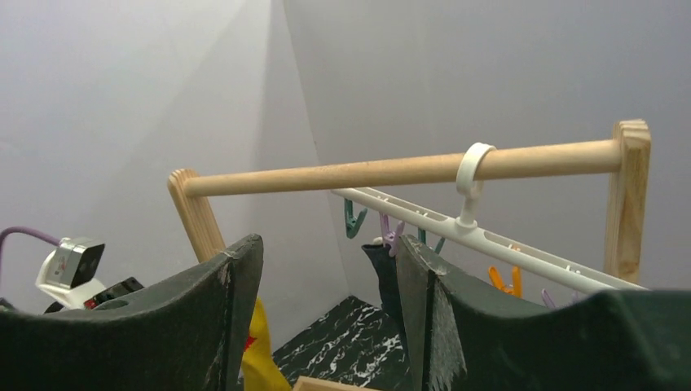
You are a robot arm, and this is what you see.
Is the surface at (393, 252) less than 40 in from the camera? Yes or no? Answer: yes
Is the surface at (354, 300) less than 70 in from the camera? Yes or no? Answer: yes
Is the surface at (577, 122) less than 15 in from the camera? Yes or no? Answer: no
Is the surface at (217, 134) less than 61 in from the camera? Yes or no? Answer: yes
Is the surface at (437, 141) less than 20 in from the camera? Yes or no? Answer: no
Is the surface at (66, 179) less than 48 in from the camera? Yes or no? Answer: yes
